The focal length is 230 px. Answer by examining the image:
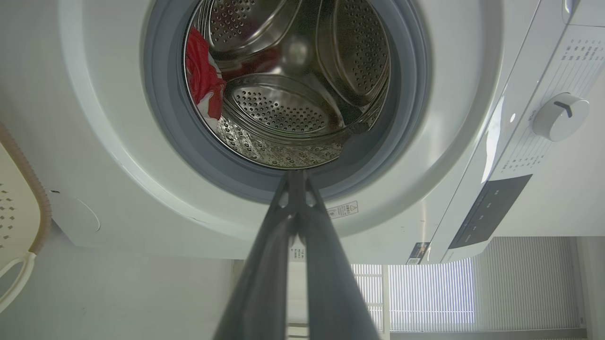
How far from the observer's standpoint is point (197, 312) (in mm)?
1090

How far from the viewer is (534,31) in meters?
0.222

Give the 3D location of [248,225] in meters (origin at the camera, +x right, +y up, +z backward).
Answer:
(-0.092, -0.109, -0.416)

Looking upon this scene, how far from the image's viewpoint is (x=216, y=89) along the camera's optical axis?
1.681 ft

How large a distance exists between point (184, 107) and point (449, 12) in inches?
13.91

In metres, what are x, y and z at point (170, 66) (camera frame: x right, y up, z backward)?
(-0.165, 0.124, -0.294)

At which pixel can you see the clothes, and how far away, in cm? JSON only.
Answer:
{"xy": [200, 75], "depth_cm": 47.1}

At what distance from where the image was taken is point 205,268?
1185 millimetres

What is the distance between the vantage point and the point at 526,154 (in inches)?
12.15

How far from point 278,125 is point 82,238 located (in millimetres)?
542

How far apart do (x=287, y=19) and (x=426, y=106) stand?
441 millimetres

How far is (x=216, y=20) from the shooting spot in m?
0.586

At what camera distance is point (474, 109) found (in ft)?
0.897

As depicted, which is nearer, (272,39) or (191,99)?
(191,99)

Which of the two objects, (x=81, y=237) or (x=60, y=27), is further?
(x=81, y=237)

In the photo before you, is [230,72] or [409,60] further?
[230,72]

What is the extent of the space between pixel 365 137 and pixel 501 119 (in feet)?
0.551

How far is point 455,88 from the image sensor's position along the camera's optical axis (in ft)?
0.889
